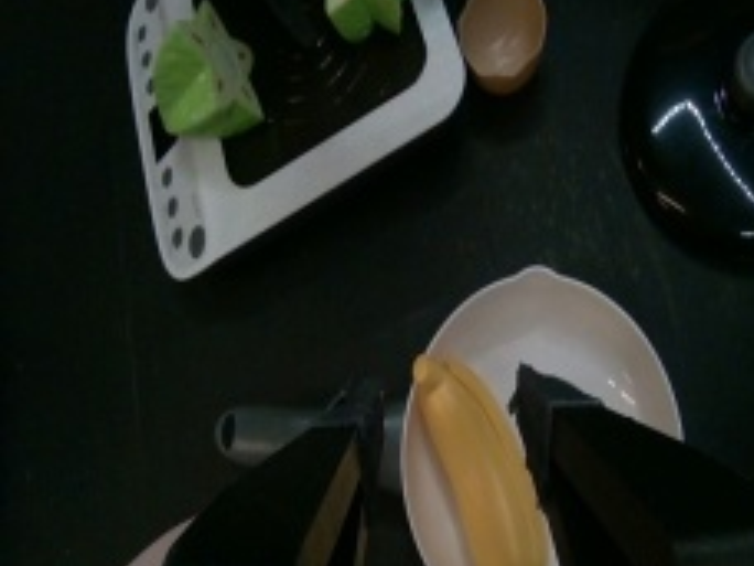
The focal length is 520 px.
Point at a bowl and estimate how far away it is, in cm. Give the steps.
Position in the image: (504, 18)
Edge pixels: (461, 33), (544, 33)
Apparent size = 544 − 461 = 83 px
Actual size ≈ 4.3 cm
Depth = focal length × actual size / apparent size = 520 × 4.3 / 83 = 26.9 cm
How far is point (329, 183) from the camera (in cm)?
26.7
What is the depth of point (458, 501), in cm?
22.8
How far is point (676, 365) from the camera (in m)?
0.245
